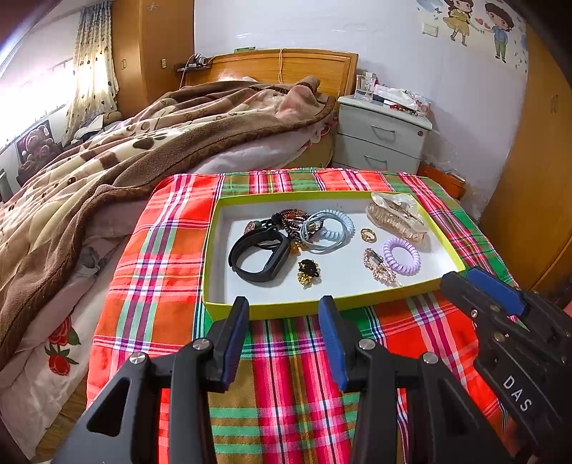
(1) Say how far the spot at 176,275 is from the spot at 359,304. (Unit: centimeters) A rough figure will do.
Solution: 19 centimeters
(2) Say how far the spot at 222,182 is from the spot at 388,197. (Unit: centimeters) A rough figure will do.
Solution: 25 centimeters
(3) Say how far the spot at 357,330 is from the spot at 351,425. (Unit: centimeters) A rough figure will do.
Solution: 11 centimeters
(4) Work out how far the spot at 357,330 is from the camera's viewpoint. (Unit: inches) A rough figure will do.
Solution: 3 inches
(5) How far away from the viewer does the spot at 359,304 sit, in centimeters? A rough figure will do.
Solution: 19 centimeters
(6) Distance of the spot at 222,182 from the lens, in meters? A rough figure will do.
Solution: 0.34 meters
